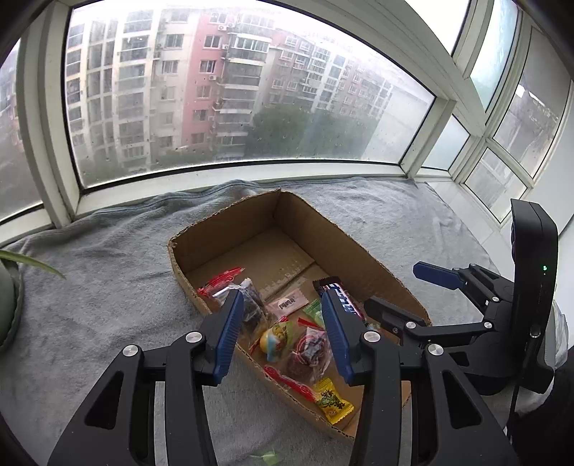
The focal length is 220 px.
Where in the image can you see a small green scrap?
(268, 456)

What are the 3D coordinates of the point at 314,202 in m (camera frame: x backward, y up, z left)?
(-0.386, 0.064, -0.055)

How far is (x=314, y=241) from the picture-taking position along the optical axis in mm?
280

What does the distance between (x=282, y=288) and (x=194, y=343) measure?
18.3cm

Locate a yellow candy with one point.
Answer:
(331, 399)

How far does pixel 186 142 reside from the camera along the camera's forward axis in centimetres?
28.6

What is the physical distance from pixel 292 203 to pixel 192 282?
0.15 m

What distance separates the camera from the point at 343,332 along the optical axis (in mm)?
79

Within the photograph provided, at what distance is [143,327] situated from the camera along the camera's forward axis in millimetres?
174

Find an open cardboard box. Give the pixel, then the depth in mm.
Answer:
[230,221], 240 mm

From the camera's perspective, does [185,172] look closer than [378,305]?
No

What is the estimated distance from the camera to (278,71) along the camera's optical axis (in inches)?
10.37

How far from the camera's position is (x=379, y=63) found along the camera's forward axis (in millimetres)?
306

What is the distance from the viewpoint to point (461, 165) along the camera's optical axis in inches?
35.80

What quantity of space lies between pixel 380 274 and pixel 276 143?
28.3 cm

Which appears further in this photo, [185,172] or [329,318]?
[185,172]

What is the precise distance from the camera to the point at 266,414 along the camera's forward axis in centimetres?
15.4

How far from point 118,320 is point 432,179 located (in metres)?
1.05

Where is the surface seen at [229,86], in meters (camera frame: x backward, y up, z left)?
(-0.252, 0.214, 0.075)

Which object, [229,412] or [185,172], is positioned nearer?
[229,412]
